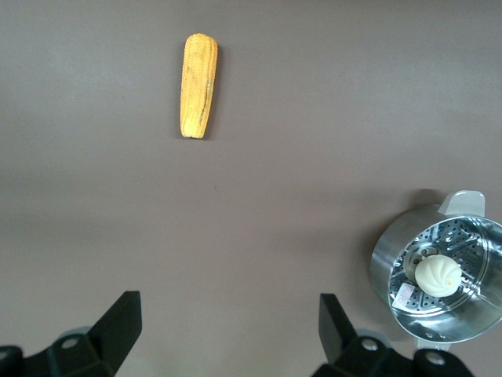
**Question:** How far to the left or right of where the gripper is pointing is the yellow cob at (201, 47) (metres)? A rough figure will do. Reply in plain English.
**Answer:** 0.06 m left, approximately.

**Question:** Along the direction of approach, how far does the yellow cob lie ahead of the tips (metres)? A rough figure will do. Reply in plain English.
**Answer:** Around 0.31 m forward.

**Question:** In the end effector frame, what up/down move lines me up with the yellow cob (metres)? A rough figure will do. Reply in plain English.
**Answer:** Nudge it 0.23 m up.

